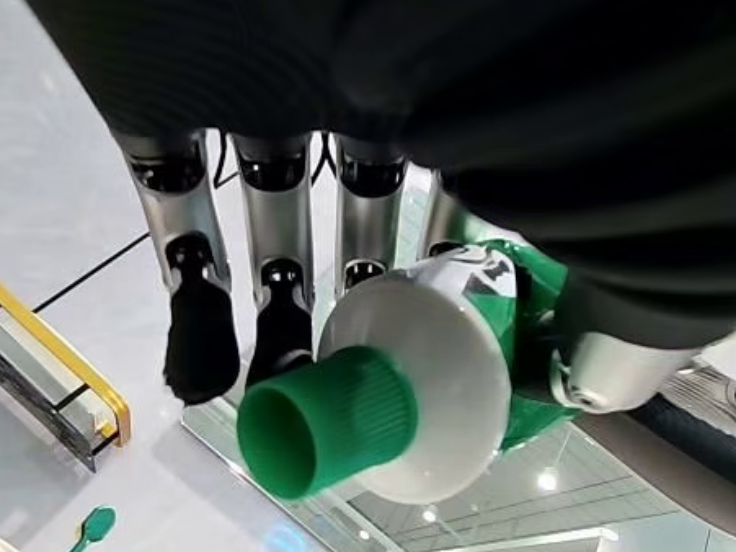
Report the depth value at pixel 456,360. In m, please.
Maybe 0.096 m.

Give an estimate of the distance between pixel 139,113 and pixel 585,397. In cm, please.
Around 10.8 cm, point to point.

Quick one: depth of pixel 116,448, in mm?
I'd estimate 514 mm.

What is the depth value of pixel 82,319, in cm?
Close to 58.3 cm.

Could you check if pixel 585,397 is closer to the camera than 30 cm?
Yes

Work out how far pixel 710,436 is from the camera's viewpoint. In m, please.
I'd estimate 0.183 m.

